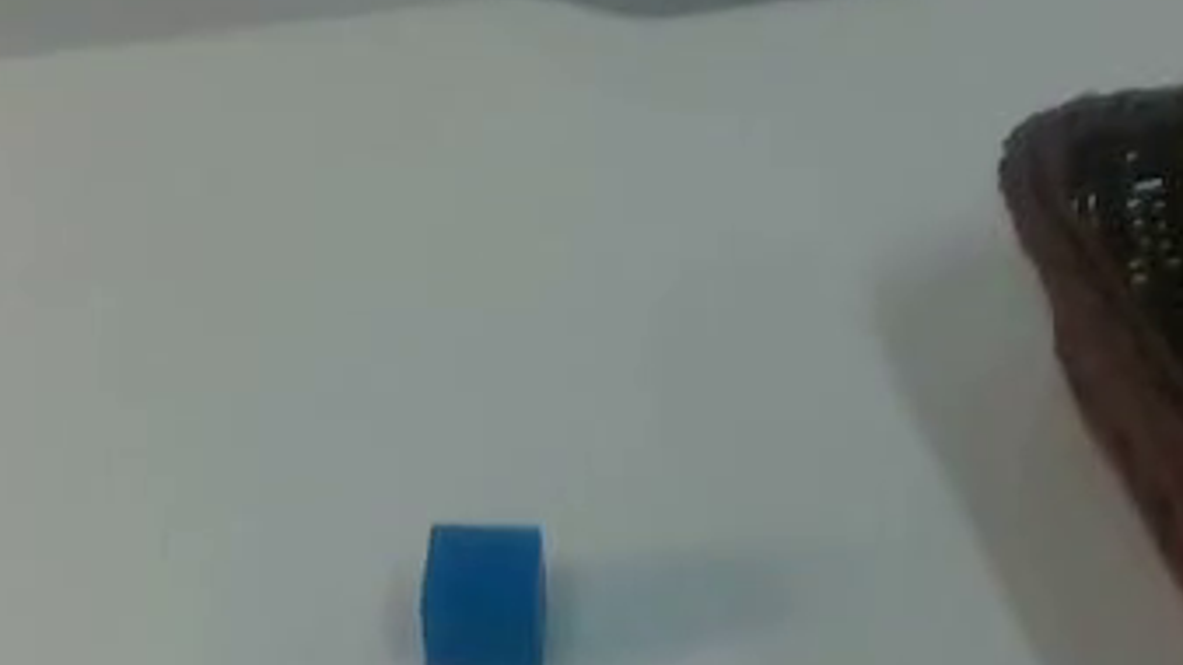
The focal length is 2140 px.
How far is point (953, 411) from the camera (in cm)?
62.4
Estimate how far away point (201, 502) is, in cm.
59.6
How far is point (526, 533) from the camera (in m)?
0.54
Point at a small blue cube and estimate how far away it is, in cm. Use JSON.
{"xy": [488, 568], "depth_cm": 53.6}
